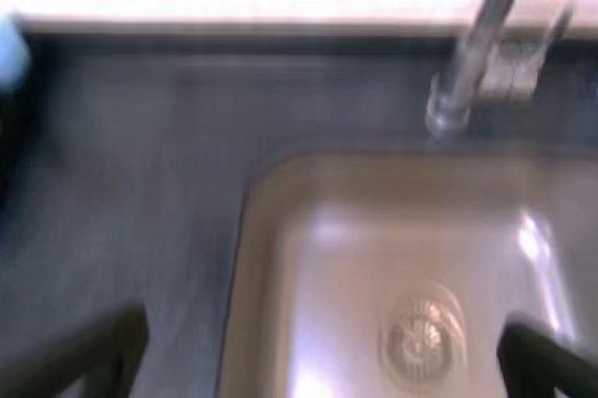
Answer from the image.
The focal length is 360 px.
gripper line-up move for the metal faucet at [470, 66] = 131 millimeters to the right and 29 millimeters up.
remaining TCP advance to the metal faucet at [470, 66] = 287 millimeters.
